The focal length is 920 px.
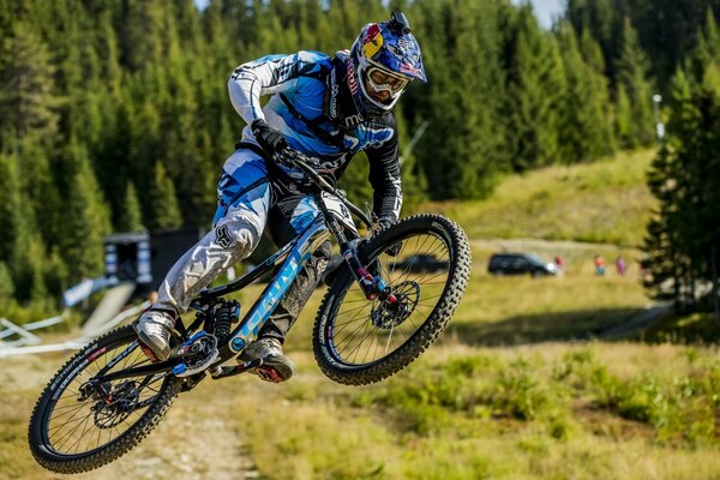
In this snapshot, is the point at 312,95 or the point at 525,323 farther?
the point at 525,323

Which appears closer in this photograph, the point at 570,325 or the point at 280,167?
the point at 280,167

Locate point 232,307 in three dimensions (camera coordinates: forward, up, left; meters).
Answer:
(8.23, -0.61, 1.15)

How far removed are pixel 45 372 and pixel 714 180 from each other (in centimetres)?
3623

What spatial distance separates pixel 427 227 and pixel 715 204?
43387mm

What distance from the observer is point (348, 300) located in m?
8.16

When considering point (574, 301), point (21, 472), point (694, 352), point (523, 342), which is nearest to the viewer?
point (21, 472)

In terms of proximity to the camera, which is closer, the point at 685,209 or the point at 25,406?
the point at 25,406

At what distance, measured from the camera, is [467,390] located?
25672 millimetres

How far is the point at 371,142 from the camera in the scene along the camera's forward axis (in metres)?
8.65

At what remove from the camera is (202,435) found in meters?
21.5

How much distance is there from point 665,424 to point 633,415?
36.8 inches

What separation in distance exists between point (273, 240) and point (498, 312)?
163 ft

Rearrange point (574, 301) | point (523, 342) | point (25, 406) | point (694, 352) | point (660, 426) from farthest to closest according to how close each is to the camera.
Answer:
point (574, 301), point (523, 342), point (694, 352), point (660, 426), point (25, 406)

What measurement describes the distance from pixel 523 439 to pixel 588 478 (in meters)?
2.36

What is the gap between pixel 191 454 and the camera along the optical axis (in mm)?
19906

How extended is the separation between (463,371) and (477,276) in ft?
138

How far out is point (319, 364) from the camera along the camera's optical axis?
810 cm

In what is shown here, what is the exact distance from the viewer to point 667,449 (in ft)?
75.7

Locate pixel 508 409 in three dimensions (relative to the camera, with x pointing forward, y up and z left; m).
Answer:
(25.08, -4.64, -4.05)

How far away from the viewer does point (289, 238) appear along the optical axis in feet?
27.7

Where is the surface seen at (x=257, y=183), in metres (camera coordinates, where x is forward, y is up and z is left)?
(8.34, 0.52, 0.93)

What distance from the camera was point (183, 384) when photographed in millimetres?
8312
